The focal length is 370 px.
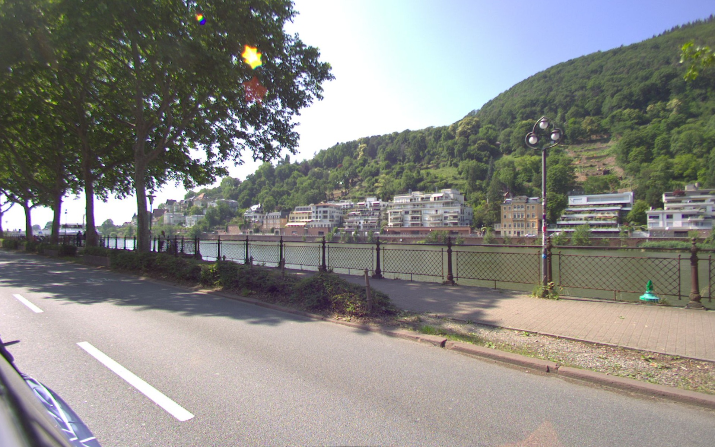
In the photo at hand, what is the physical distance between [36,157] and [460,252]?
40325 mm

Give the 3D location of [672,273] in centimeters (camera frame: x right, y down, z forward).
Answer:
(614, 95, 712)

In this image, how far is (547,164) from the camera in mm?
8205

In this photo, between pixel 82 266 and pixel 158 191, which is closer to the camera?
pixel 82 266

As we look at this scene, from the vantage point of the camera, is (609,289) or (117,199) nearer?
(609,289)

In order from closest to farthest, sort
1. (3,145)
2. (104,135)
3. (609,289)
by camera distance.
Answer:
1. (609,289)
2. (104,135)
3. (3,145)

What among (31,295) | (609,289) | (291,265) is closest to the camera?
(609,289)

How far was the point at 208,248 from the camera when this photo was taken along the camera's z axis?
62.7 feet

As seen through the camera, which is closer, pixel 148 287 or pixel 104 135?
pixel 148 287

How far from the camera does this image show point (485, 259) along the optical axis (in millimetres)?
9535

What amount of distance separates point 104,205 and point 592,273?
5803 centimetres

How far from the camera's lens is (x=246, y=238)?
1674 centimetres

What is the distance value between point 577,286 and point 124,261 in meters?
15.9

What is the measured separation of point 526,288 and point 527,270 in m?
0.80

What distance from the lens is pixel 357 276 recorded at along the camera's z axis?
12839mm

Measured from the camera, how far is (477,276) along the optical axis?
31.8 feet

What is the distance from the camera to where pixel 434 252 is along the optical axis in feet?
33.8

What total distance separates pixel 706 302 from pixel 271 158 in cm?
2117

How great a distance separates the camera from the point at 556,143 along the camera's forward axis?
807 cm

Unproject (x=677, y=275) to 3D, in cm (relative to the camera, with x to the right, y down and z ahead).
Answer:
(622, 98, 711)

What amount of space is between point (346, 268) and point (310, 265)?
5.95ft

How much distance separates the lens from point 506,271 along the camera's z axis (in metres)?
9.17

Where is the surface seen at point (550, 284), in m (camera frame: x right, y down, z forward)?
(4.36, 1.33, 8.14)
